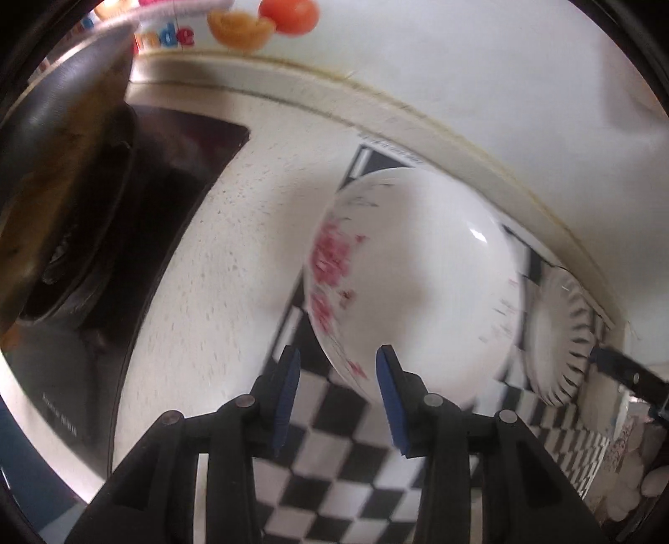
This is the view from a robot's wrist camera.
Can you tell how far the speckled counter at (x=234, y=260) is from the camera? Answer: approximately 17.2 centimetres
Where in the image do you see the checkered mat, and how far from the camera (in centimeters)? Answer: (x=334, y=451), 15.9 centimetres
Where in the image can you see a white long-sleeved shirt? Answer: not found
